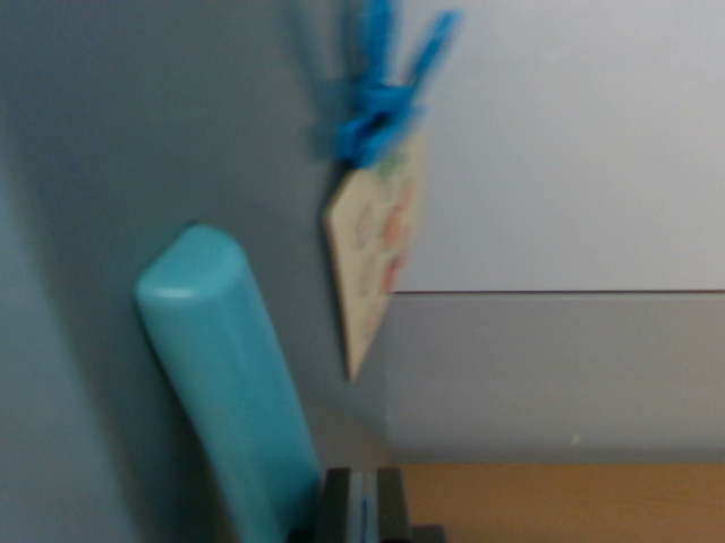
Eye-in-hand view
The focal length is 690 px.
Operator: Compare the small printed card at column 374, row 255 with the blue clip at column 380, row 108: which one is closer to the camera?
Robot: the blue clip
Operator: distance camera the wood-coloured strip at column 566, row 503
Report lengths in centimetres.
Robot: 52.6 cm
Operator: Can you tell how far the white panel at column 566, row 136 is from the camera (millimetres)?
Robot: 387 mm
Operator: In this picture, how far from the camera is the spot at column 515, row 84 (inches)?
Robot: 14.5 in
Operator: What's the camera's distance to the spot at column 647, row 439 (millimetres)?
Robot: 543 mm
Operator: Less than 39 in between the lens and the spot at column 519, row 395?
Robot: yes
